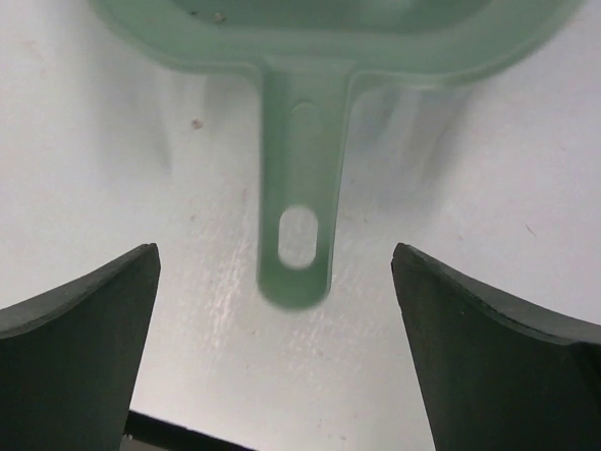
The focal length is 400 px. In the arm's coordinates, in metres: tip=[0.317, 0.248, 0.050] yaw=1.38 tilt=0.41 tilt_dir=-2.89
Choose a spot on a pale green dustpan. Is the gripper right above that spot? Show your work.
Pale green dustpan: pixel (357, 33)
Where the gripper would land: (288, 211)
Offset right in the picture ~ 0.023 m
Offset up in the picture ~ 0.072 m
Picture right, in the arm's axes = (cos(yaw), sin(yaw)) = (cos(1.38), sin(1.38)) = (0.190, 0.982)
Picture up, in the arm's axes = (-sin(yaw), cos(yaw)) = (-0.982, 0.190)
Move = offset right * picture right + offset up * picture up = 0.023 * (0.190, 0.982) + 0.072 * (-0.982, 0.190) = (-0.066, 0.036) m
New position = tip + move = (0.317, 0.248) + (-0.066, 0.036) = (0.251, 0.284) m
Length of the move = sqrt((-0.066)**2 + 0.036**2) = 0.075 m
Lined up (within 0.02 m)? 0.075 >= 0.02, so no
